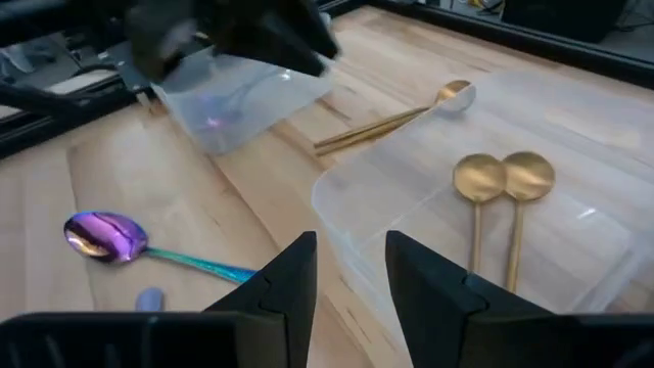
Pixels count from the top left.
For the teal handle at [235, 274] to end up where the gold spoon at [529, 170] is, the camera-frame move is 223 mm to the right, 78 mm up and 3 mm forward.
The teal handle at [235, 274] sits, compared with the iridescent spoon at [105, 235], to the right in the photo.
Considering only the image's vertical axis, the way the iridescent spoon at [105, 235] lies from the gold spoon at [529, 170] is down.
